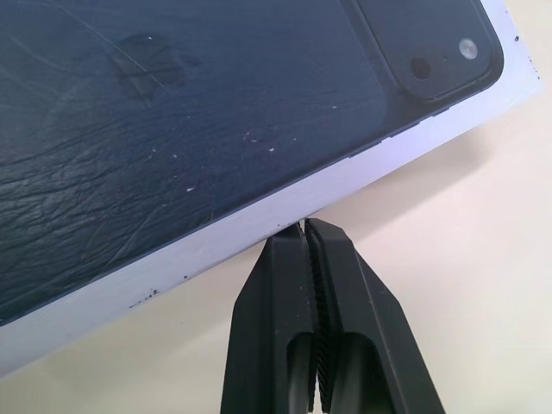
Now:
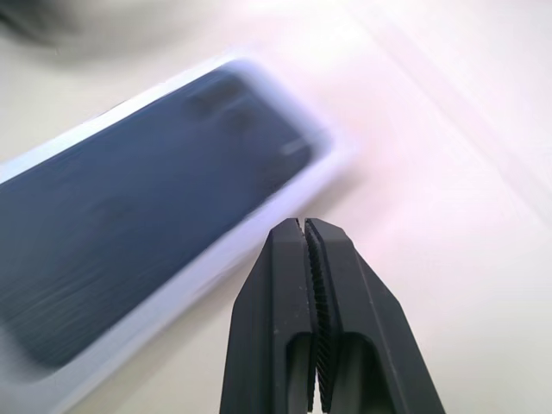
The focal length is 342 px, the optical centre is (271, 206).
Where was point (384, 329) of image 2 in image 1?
on the gripper
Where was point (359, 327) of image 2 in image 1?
on the gripper
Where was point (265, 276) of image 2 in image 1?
on the gripper
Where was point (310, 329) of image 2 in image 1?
on the gripper
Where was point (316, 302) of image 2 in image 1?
on the gripper
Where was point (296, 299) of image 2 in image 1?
on the gripper
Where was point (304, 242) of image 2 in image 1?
on the gripper
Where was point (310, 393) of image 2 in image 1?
on the gripper
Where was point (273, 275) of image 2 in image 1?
on the gripper
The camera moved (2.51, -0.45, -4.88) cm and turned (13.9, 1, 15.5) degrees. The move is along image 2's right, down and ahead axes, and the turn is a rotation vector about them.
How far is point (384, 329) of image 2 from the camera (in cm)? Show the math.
Match in image 1: it moves with the camera, so can't triangulate
Estimated depth ≈ 6.1 cm
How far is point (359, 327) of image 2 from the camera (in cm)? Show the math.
Match in image 1: it moves with the camera, so can't triangulate
Estimated depth ≈ 5.8 cm
